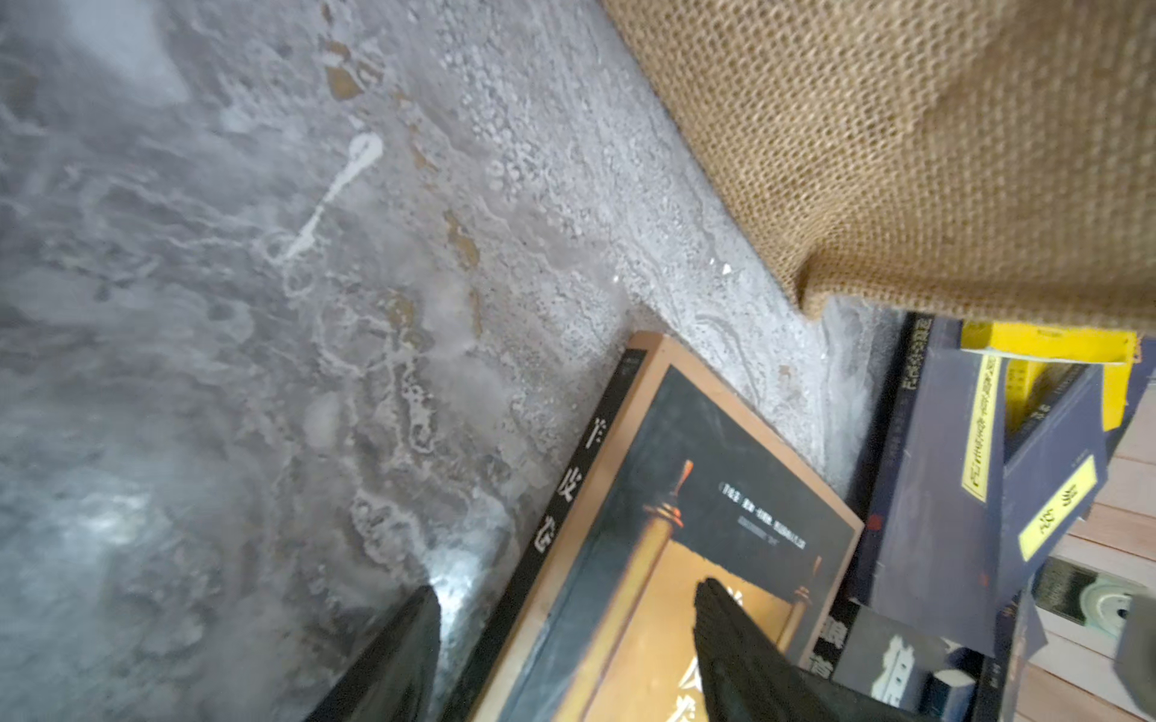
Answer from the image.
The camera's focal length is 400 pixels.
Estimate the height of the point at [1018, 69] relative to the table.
Approximately 61 mm
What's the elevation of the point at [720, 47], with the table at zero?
Approximately 21 mm
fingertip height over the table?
Approximately 15 mm
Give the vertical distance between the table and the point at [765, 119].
Approximately 22 mm
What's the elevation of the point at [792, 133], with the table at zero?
Approximately 25 mm
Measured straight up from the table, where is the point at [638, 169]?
Approximately 0 mm
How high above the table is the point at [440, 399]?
Approximately 0 mm
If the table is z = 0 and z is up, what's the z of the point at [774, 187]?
Approximately 16 mm
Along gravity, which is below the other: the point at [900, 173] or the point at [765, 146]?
The point at [765, 146]
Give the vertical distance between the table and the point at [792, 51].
Approximately 32 mm
